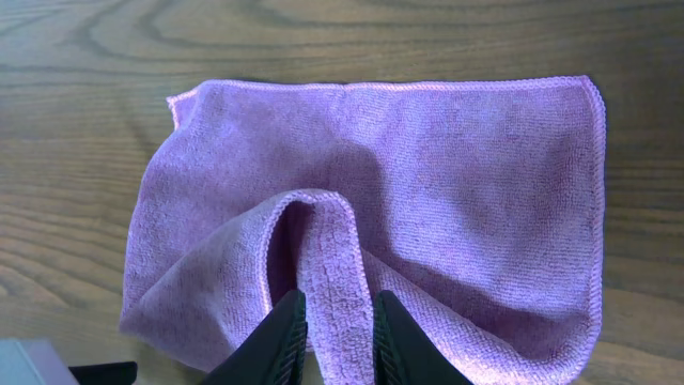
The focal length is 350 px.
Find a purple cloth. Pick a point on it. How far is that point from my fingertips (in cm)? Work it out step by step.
Where the fingertips would meet: pixel (338, 318), depth ≈ 9.5 cm
Purple cloth: pixel (435, 149), depth ≈ 19.9 cm
Forward = object depth - fingertip depth = 19.9 - 9.5 = 10.4 cm
Right of the fingertips ≈ 5.6 cm
Down from the fingertips ≈ -5.9 cm
Straight-line distance = √(forward² + right² + down²) = √(10.4² + 5.6² + (-5.9)²) = 13.2 cm
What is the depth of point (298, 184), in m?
0.22
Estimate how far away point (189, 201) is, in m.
0.24
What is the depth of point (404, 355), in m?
0.06
